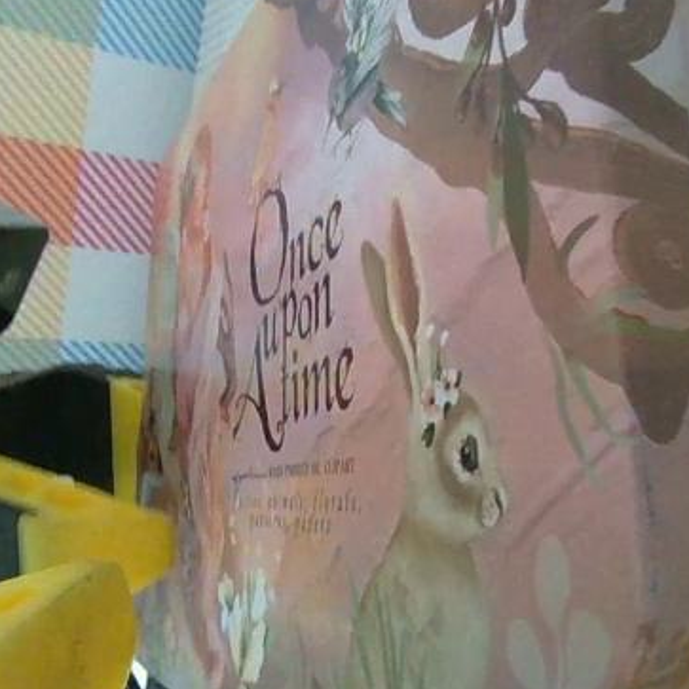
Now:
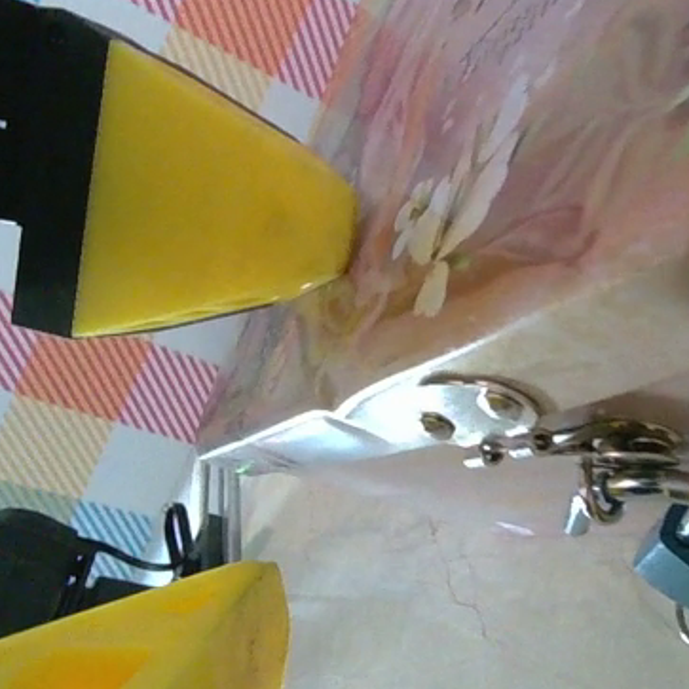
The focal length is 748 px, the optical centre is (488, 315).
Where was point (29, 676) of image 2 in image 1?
on the gripper
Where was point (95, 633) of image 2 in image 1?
on the gripper
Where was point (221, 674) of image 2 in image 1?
on the gripper
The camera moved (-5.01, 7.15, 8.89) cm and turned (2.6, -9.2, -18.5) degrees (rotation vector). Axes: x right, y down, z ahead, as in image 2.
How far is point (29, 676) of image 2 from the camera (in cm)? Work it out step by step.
In image 1: it moves with the camera, so can't triangulate
Depth: about 6.8 cm
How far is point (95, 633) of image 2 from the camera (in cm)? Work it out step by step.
In image 1: it moves with the camera, so can't triangulate
Depth: about 7.2 cm
